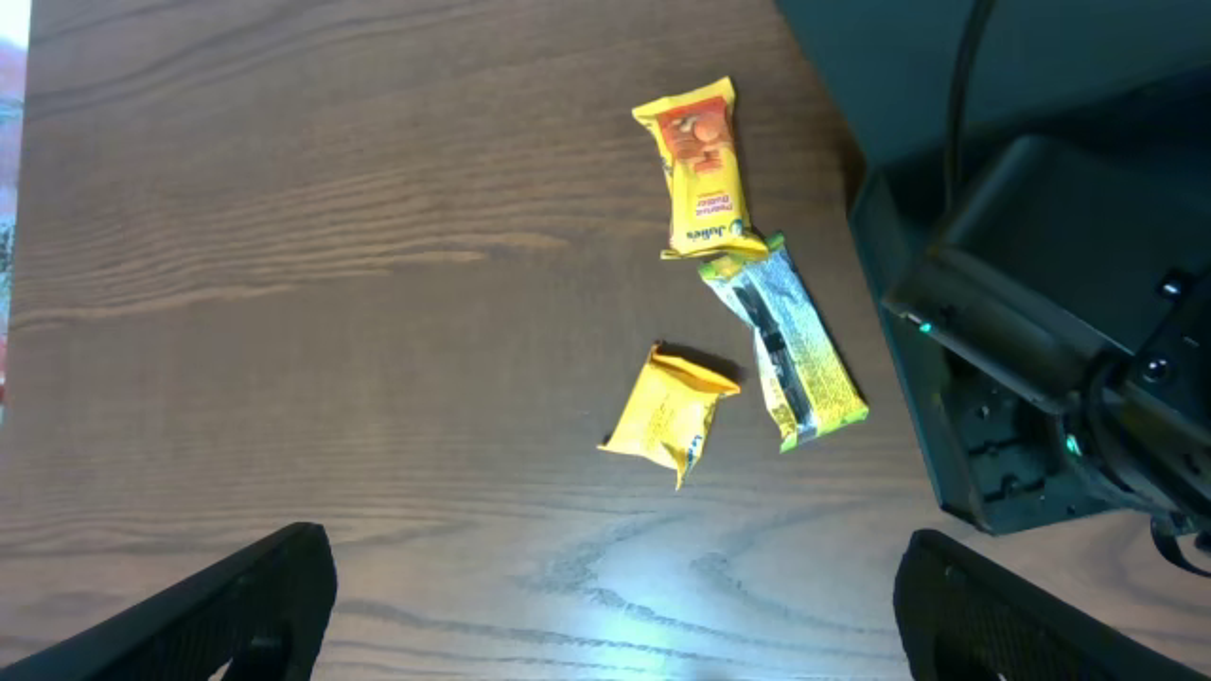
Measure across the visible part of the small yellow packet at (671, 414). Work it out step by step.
Real size ≈ 6.3 cm
Opposite edges: (647, 459), (697, 366)
Size in pixels = sqrt((697 - 647)^2 + (459 - 366)^2) = 106 px
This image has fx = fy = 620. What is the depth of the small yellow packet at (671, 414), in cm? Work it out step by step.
Depth = focal length * real size / size in pixels = 620 * 6.3 / 106 = 36.8 cm
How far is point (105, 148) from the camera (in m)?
0.534
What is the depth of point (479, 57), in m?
0.456
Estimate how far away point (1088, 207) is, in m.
0.147
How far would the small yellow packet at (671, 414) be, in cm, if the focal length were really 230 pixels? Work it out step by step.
Depth = focal length * real size / size in pixels = 230 * 6.3 / 106 = 13.7 cm
